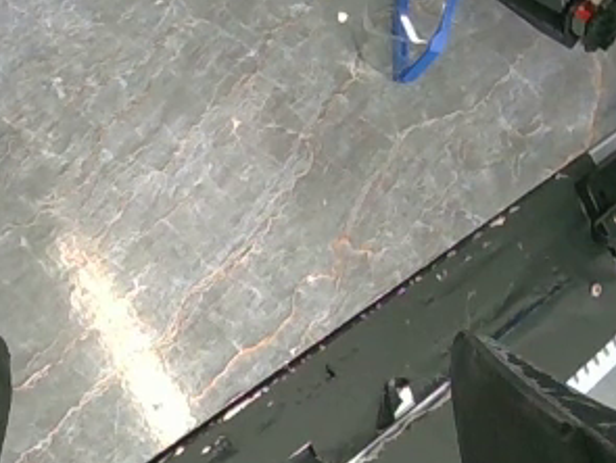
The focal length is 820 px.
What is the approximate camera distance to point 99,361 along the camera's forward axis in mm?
379

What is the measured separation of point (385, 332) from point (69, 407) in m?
0.182

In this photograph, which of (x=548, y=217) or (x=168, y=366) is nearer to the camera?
(x=168, y=366)

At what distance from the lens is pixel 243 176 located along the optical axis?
0.431 m

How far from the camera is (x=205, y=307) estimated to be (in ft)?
1.348

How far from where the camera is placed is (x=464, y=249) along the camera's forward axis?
0.502 m

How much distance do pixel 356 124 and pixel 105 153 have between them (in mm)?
150

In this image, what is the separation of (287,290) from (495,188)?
0.164 metres

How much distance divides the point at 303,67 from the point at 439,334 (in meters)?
0.172

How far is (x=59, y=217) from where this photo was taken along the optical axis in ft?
1.240

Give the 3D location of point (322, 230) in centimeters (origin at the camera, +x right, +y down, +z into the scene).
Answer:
(0.7, 0.0, 45.2)

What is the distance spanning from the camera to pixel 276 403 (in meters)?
0.424

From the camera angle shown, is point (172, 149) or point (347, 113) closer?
point (172, 149)

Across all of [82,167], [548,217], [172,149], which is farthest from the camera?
[548,217]

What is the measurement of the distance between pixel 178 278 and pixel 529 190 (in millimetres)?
248

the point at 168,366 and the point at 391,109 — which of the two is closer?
the point at 168,366

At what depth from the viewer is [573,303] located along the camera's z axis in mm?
537

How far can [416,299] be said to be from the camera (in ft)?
1.568

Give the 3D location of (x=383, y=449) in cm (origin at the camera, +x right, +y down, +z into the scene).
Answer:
(4.0, 12.0, 45.0)

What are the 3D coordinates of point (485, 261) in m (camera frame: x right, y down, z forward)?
(0.107, 0.019, 0.508)

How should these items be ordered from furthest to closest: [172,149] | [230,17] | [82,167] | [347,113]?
[347,113], [230,17], [172,149], [82,167]

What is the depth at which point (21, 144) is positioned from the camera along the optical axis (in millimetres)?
373
